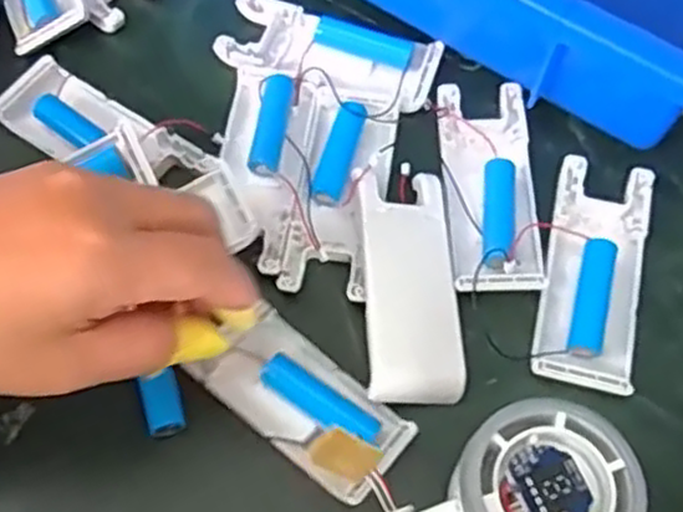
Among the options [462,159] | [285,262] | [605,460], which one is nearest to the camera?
[605,460]

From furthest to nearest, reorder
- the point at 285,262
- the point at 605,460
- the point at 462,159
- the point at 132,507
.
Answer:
1. the point at 462,159
2. the point at 285,262
3. the point at 132,507
4. the point at 605,460

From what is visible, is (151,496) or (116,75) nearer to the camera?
(151,496)

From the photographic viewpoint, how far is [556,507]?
0.264 meters

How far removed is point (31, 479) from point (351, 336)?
140 mm

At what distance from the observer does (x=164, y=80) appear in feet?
1.300

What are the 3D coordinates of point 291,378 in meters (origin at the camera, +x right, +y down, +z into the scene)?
(-0.019, 0.048, 0.316)

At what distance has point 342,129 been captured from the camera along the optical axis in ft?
1.231

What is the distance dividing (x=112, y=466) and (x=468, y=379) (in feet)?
0.479

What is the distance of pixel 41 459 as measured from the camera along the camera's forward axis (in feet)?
1.052

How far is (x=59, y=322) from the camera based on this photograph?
24.4 centimetres

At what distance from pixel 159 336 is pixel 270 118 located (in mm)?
135

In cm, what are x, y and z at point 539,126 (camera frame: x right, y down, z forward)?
(9.3, -6.1, 38.4)

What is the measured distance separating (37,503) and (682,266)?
28.4cm

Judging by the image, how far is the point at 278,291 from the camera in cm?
34.5

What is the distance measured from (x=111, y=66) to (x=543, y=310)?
24.0cm

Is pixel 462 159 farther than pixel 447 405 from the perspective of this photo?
Yes

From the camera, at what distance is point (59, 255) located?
23.9cm

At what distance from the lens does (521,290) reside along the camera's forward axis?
34.5 cm

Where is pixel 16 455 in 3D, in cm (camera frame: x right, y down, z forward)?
(-12.9, 7.9, 32.1)

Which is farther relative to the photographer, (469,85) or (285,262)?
(469,85)

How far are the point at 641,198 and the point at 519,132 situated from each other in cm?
6.2

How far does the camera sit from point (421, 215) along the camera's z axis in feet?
1.152
